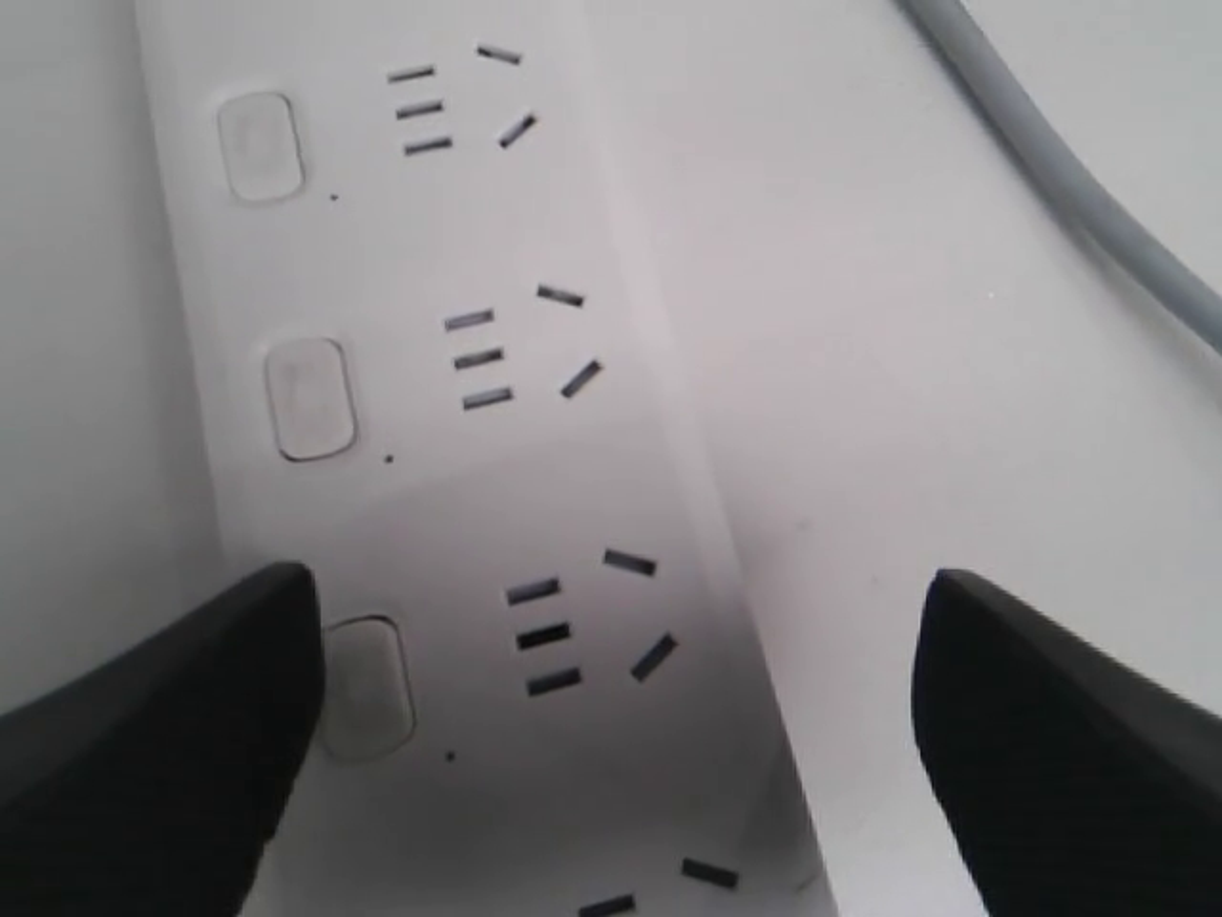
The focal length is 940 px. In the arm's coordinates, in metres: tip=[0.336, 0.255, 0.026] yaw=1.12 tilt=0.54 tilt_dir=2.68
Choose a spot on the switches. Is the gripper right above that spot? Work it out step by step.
Switches: at (365, 688)
Going straight down, the gripper lands at: (617, 675)
Error right in the picture ≈ -0.034 m
Error up in the picture ≈ -0.002 m
Picture right, in the arm's axes = (cos(yaw), sin(yaw)) = (cos(1.12), sin(1.12)) = (0.436, 0.900)
Picture up, in the arm's axes = (-sin(yaw), cos(yaw)) = (-0.900, 0.436)
Move = error right * picture right + error up * picture up = -0.034 * (0.436, 0.900) + (-0.002) * (-0.900, 0.436) = (-0.013, -0.031) m
New position = tip + move = (0.336, 0.255) + (-0.013, -0.031) = (0.323, 0.224) m
Distance to move = sqrt((-0.013)^2 + (-0.031)^2) = 0.034 m
Lined up (within 0.02 m)? 0.034 >= 0.02, so no
